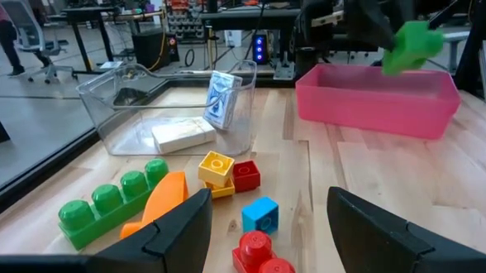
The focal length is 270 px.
In the left-right direction, how far is the yellow brick at column 216, row 169 from the fingers?
Options: right by 45 millimeters | left by 45 millimeters
left by 45 millimeters
Should the end effector go left or right so it's aligned with the long green four-stud brick at column 108, row 203?
Options: left | right
left
What's the camera's distance to the small blue brick at column 261, row 213?
Options: 248 millimeters | 514 millimeters
248 millimeters
Distance from the end of the fingers to the red two-stud brick at column 261, row 261, please.
Options: 63 millimeters | 119 millimeters
119 millimeters
How far must you still advance to be level with the long green four-stud brick at column 108, row 203?
Options: 69 millimeters | 143 millimeters | 100 millimeters
143 millimeters
Would the gripper still be short of the yellow brick at column 216, row 169 after advancing 90 millimeters in the direction it points?
Options: Yes | No
Yes
